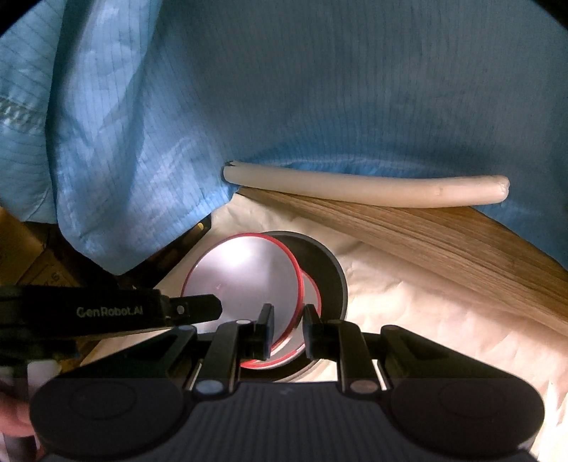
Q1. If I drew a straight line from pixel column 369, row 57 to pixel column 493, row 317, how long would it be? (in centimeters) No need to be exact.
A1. 21 centimeters

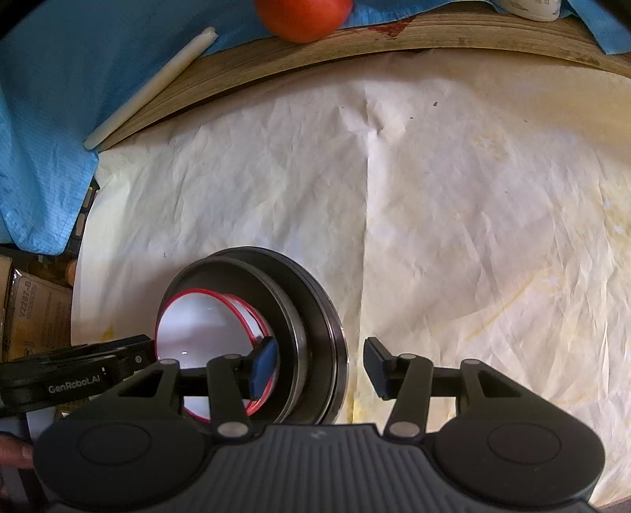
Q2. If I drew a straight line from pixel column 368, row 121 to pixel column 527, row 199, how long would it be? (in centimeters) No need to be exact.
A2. 14 centimeters

